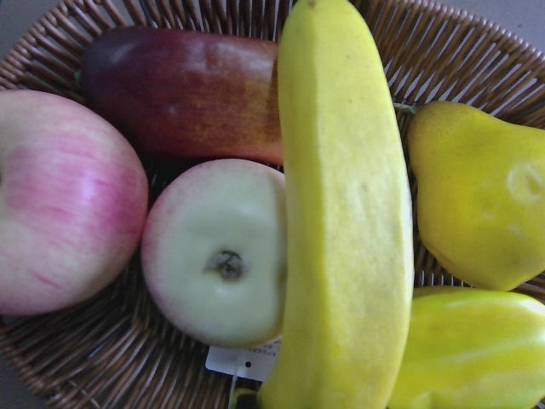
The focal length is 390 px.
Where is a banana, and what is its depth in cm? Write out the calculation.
Position in the image: (351, 270)
Edges: (287, 203), (410, 210)
Apparent size = sqrt((410 - 287)^2 + (210 - 203)^2) = 123 px
True size: about 3.3 cm
Distance from the camera = focal length * true size / apparent size = 390 * 3.3 / 123 = 10.5 cm
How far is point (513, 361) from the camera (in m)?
0.158
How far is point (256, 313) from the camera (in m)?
0.139
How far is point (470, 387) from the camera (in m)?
0.157
